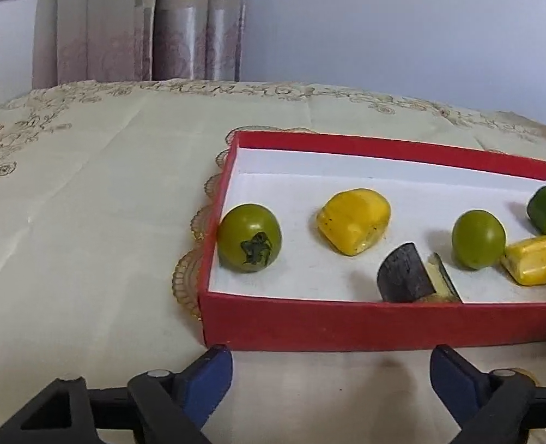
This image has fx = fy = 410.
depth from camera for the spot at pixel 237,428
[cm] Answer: 14.0
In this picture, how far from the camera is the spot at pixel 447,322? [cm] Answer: 16.0
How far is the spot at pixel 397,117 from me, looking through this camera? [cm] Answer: 50.2
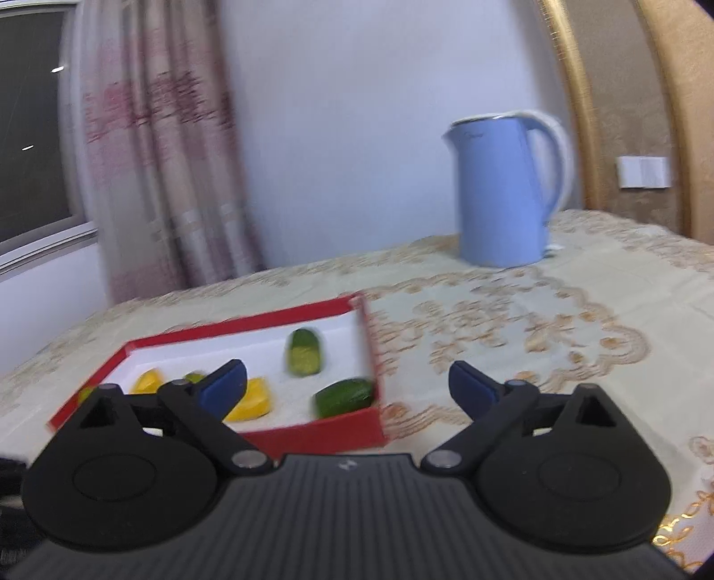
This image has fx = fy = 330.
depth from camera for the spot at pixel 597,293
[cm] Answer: 30.6
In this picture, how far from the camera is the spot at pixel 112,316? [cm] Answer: 62.3
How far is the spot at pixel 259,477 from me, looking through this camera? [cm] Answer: 5.2
